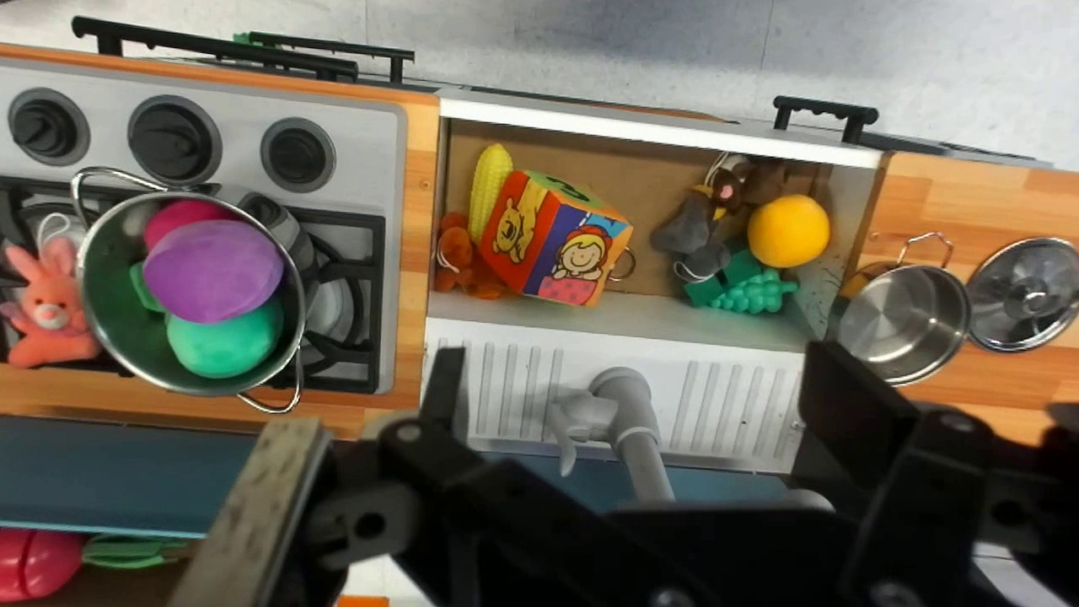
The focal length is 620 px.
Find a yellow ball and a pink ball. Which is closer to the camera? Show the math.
Yellow ball: pixel (787, 229), depth: about 49.7 cm
Pink ball: pixel (180, 217), depth: about 41.5 cm
Compare the depths: 41.5 < 49.7
Closer: pink ball
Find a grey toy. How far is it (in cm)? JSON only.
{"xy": [682, 229], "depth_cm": 53.0}
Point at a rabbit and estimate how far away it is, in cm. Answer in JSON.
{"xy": [50, 313], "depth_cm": 47.5}
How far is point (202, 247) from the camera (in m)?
0.390
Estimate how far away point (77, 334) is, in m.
0.486
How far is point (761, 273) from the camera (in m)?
0.542
